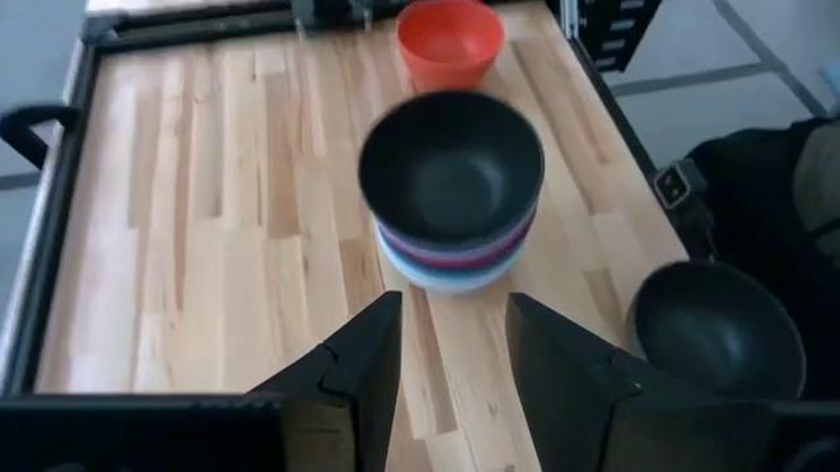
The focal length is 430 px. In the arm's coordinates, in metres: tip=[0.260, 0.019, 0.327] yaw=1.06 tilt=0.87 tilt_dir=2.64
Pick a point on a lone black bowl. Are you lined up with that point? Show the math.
Lone black bowl: at (715, 329)
Going straight down, the gripper lands at: (437, 436)
Offset right in the picture: about 0.289 m
Offset up in the picture: about 0.096 m
Picture right, in the arm's axes = (cos(yaw), sin(yaw)) = (cos(1.06), sin(1.06)) = (0.489, 0.872)
Picture up, in the arm's axes = (-sin(yaw), cos(yaw)) = (-0.872, 0.489)
Move = offset right * picture right + offset up * picture up = 0.289 * (0.489, 0.872) + 0.096 * (-0.872, 0.489) = (0.058, 0.299) m
Target = tip + move = (0.260, 0.019) + (0.058, 0.299) = (0.318, 0.318) m
Length of the move = sqrt(0.058^2 + 0.299^2) = 0.305 m
Lined up (within 0.02 m)? 0.305 >= 0.02, so no
